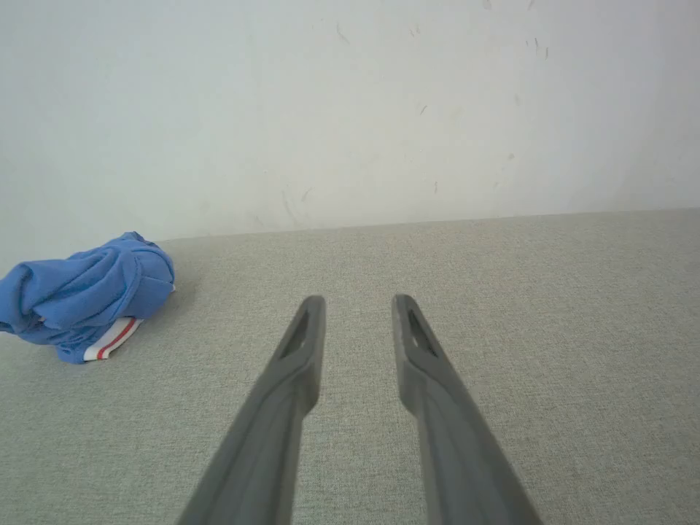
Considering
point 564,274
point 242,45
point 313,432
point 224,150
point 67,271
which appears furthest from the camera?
point 224,150

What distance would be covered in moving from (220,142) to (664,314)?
1.990 ft

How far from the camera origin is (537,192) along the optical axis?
2.062 ft

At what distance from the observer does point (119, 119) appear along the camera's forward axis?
1.818 ft

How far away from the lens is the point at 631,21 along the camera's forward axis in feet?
1.530

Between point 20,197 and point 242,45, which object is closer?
point 242,45

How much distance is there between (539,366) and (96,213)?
2.398 feet

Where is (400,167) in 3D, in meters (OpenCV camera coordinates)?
(0.085, -0.162, 0.602)

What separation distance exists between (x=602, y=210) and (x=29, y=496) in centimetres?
84.2

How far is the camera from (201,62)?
0.508 metres

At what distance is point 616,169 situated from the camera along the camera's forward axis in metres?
0.601

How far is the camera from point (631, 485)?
0.633ft

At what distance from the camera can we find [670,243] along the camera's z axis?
36.9cm

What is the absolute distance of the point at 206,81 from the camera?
52.3 centimetres

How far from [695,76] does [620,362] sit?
1.877 feet

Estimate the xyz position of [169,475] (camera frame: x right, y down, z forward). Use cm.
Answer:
(-11.4, 13.4, 23.0)

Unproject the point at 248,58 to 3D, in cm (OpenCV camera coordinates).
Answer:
(-14.5, -29.0, 50.6)

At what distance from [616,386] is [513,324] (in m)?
0.082

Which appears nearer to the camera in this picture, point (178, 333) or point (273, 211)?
point (178, 333)

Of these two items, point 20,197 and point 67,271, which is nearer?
point 67,271

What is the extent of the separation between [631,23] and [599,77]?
0.080 metres

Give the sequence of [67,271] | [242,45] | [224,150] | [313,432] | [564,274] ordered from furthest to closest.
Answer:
[224,150], [242,45], [564,274], [67,271], [313,432]

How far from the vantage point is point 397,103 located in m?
0.541
